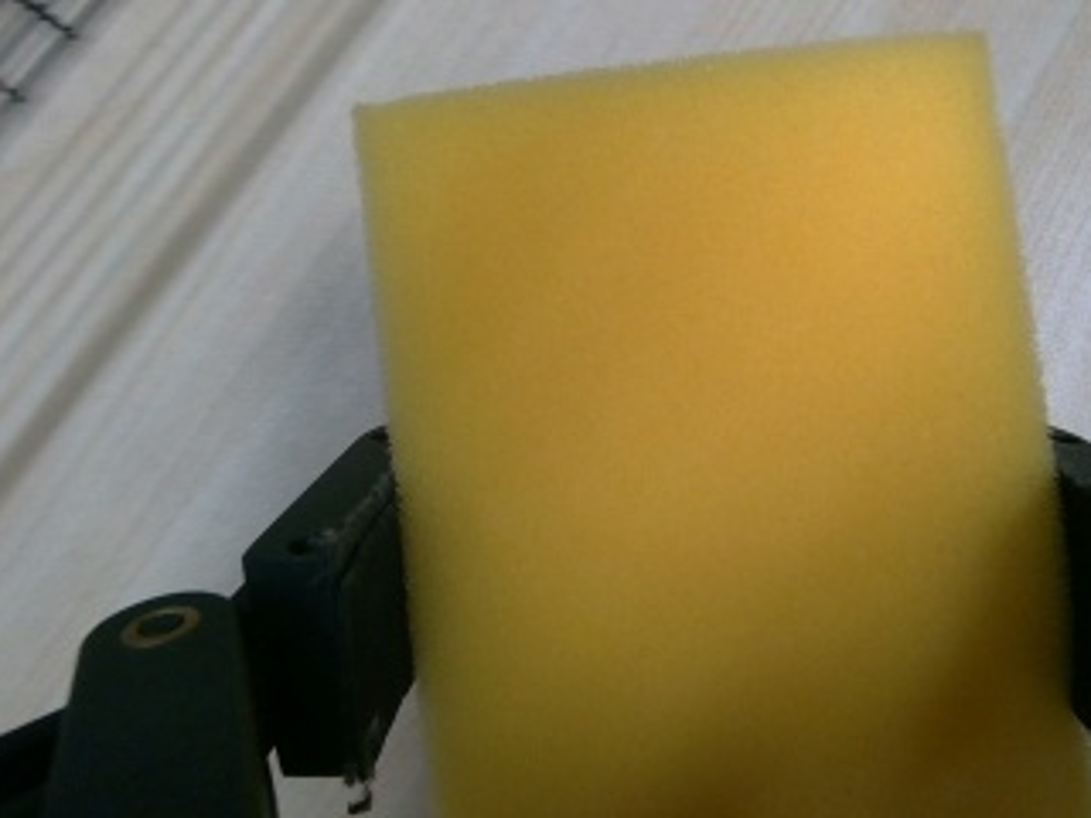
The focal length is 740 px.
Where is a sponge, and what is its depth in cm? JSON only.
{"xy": [710, 390], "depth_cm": 7.3}
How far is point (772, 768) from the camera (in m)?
0.074
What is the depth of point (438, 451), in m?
0.076
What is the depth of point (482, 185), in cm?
7.4
